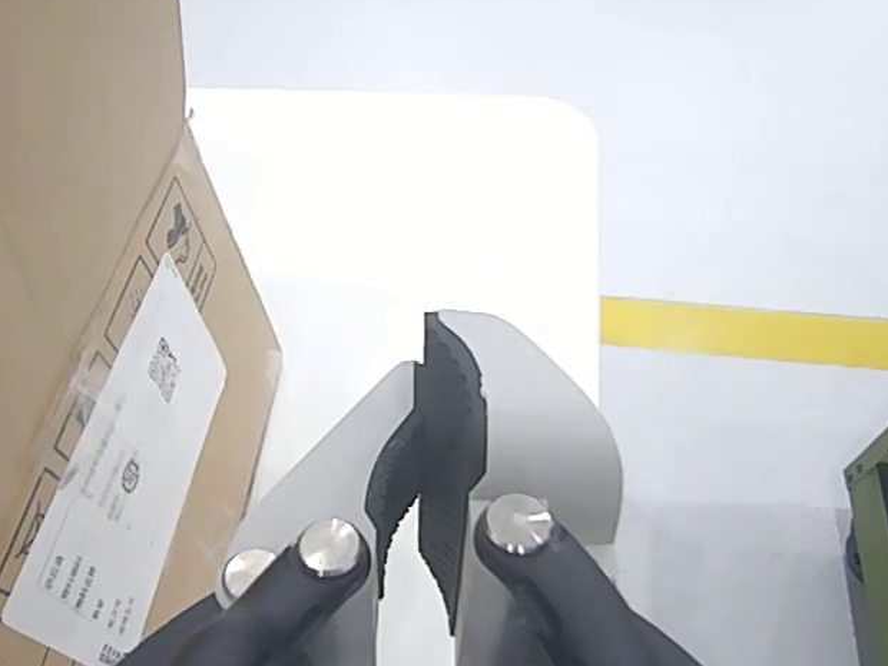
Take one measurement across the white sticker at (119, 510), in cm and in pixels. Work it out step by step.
Actual size ≈ 12.9 cm
Endpoints: (59, 652), (201, 320)
Size in pixels = √((201 - 59)² + (652 - 320)²) = 361 px
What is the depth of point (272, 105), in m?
0.51
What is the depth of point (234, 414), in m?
0.32
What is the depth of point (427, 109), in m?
0.49
